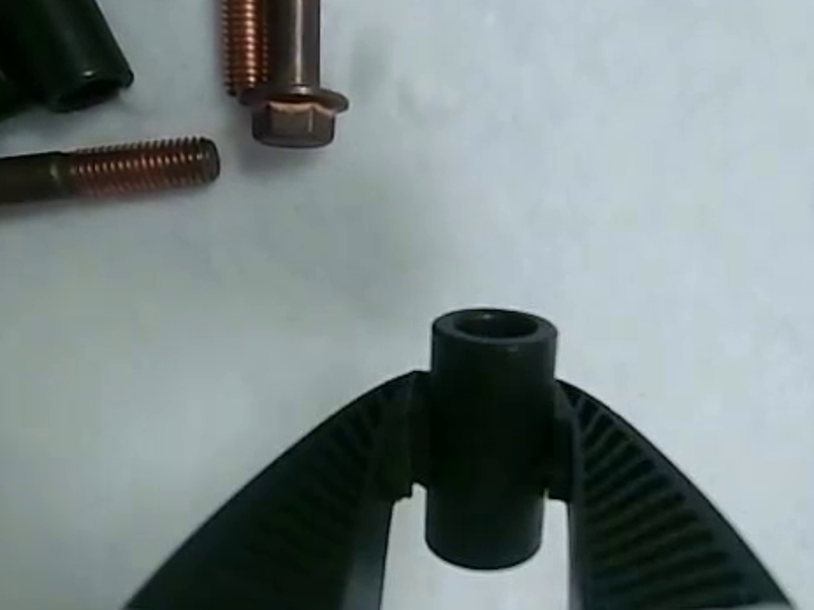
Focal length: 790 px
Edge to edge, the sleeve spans 0.020 meters.
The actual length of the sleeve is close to 0.042 meters.
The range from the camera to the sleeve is 0.123 meters.
